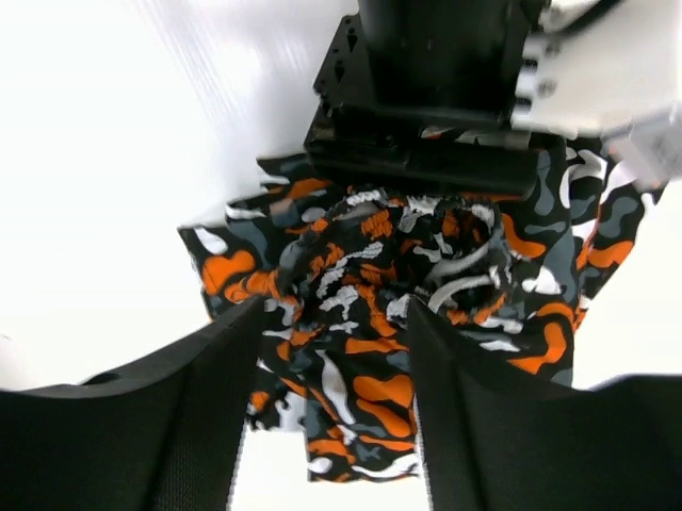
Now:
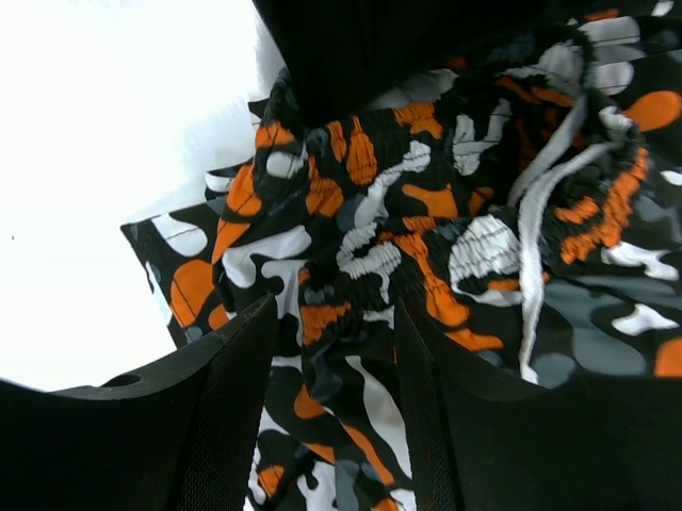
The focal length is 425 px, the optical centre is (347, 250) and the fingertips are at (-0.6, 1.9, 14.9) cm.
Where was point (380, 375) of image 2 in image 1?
[336, 360]
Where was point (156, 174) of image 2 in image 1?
[197, 199]
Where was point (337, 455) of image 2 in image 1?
[307, 396]
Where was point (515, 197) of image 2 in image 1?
[432, 276]
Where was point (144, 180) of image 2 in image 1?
[190, 202]
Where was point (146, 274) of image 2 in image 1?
[190, 258]
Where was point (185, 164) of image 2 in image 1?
[216, 194]
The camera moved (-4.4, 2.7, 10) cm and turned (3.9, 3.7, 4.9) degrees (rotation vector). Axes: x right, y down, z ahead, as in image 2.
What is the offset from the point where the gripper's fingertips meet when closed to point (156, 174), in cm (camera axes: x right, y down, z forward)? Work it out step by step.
In image 1: (197, 199)
Lens distortion: small
With the camera's turn undone = (197, 199) rotated by (-3.9, -3.7, -4.9) degrees = (164, 242)
Disparity in y = 242 − 174 = 68 px
Pixels from centre = 242 − 250 = -8 px
Depth = (focal length × move down − pixels from centre × move ahead) / disparity = (425 × 2.7 − (-8) × 10) / 68 = (1147.5 − (-80)) / 68 = 1227.5 / 68 = 18.1 cm
Right of the camera = (x − centre x) × depth / focal length = (156 − 347) × 18.1 / 425 = -8.1 cm
Down from the camera = (y − centre y) × depth / focal length = (174 − 250) × 18.1 / 425 = -3.2 cm
From the fingertips = (right, down, depth) − fingertips = (-8.1, -3.2, 18.1) − (-0.6, 1.9, 14.9) = (-7.5, -5.1, 3.2) cm
Between the fingers? no
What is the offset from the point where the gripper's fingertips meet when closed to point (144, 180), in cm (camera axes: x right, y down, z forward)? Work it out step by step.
In image 1: (190, 202)
Lens distortion: small
With the camera's turn undone = (190, 202) rotated by (-3.9, -3.7, -4.9) degrees = (156, 245)
Disparity in y = 245 − 180 = 65 px
Pixels from centre = 245 − 250 = -5 px
Depth = (focal length × move down − pixels from centre × move ahead) / disparity = (425 × 2.7 − (-5) × 10) / 65 = (1147.5 − (-50)) / 65 = 1197.5 / 65 = 18.4 cm
Right of the camera = (x − centre x) × depth / focal length = (144 − 347) × 18.4 / 425 = -8.8 cm
Down from the camera = (y − centre y) × depth / focal length = (180 − 250) × 18.4 / 425 = -3.0 cm
From the fingertips = (right, down, depth) − fingertips = (-8.8, -3.0, 18.4) − (-0.6, 1.9, 14.9) = (-8.2, -4.9, 3.5) cm
Between the fingers? no
